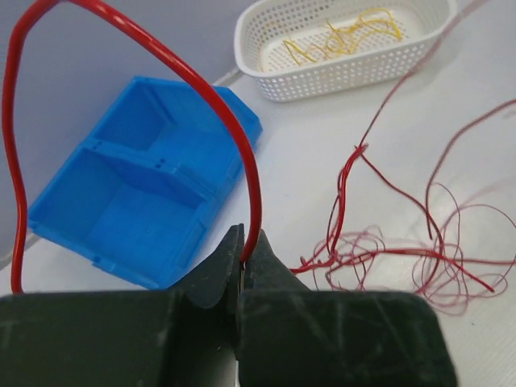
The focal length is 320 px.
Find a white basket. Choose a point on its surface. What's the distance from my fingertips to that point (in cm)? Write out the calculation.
Where the fingertips would meet: at (248, 232), depth ≈ 14.9 cm
White basket: at (271, 20), depth ≈ 64.5 cm
Ahead = object depth - fingertip depth = 64.5 - 14.9 = 49.6 cm
Right of the fingertips ≈ 2.8 cm
Down from the fingertips ≈ -38.2 cm
Total distance = √(ahead² + right² + down²) = √(49.6² + 2.8² + (-38.2)²) = 62.7 cm
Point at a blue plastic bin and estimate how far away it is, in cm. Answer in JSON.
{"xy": [137, 197], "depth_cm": 56.2}
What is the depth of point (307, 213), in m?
0.464
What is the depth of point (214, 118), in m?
0.552
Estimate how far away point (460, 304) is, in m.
0.356
